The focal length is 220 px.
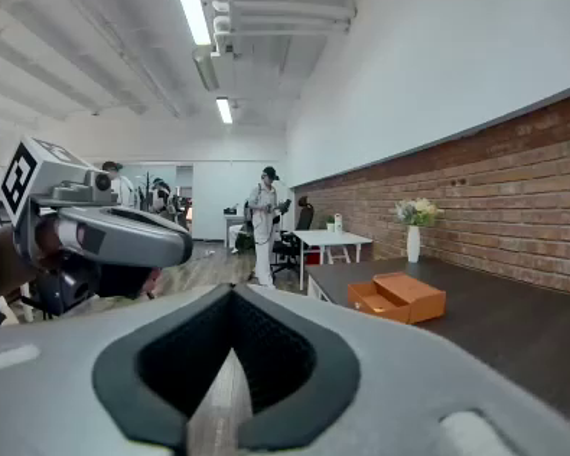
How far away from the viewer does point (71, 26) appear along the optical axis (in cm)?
120.8

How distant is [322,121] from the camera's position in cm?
272.8

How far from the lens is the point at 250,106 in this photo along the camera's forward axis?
4008mm

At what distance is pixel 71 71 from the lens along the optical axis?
2064 mm

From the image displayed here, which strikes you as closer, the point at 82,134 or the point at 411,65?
the point at 411,65

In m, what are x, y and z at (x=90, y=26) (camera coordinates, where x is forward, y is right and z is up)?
(1.355, -2.496, 2.619)

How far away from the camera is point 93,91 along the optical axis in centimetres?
288.1

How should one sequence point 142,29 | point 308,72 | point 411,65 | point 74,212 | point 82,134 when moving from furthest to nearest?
1. point 82,134
2. point 308,72
3. point 142,29
4. point 411,65
5. point 74,212

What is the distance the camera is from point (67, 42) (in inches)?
56.38

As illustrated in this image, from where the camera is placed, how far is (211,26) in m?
1.525

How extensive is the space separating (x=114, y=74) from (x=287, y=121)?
13.222ft

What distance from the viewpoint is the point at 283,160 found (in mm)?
5248

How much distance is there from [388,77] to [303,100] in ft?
8.447

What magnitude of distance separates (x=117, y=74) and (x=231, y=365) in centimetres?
476.1

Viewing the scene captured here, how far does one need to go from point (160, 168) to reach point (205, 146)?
131.0 cm

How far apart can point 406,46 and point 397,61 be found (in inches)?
4.85

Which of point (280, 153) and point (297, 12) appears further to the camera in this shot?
point (280, 153)

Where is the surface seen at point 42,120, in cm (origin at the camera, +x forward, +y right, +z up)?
(341.8, -707.3, 287.1)

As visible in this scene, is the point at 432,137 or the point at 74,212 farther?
the point at 432,137

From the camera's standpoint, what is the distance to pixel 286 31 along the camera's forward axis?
1548 millimetres

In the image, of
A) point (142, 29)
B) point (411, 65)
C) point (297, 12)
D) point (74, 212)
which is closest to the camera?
point (74, 212)

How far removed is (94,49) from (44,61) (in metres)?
1.177

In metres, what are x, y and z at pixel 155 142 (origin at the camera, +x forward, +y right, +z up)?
(4.520, -3.224, 2.093)
